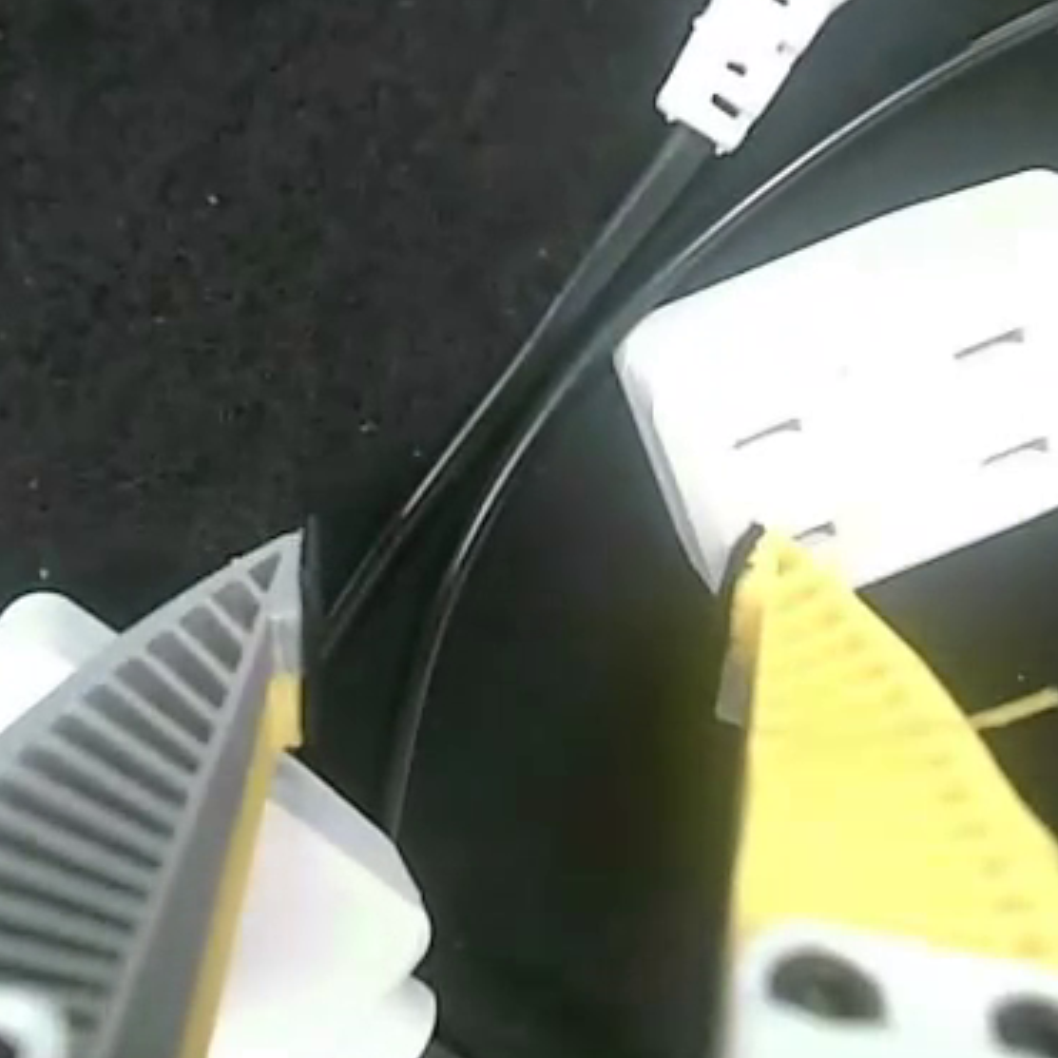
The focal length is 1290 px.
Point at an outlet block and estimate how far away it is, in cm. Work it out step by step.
Position in the image: (913, 377)
Opposite edges: (875, 221), (997, 534)
Apparent size = sqrt((997 - 875)**2 + (534 - 221)**2) = 336 px
True size ~ 3.2 cm
Distance from the camera = focal length * true size / apparent size = 1290 * 3.2 / 336 = 12.3 cm
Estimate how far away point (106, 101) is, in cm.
12.0
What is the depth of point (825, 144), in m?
0.127
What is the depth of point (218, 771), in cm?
9.8
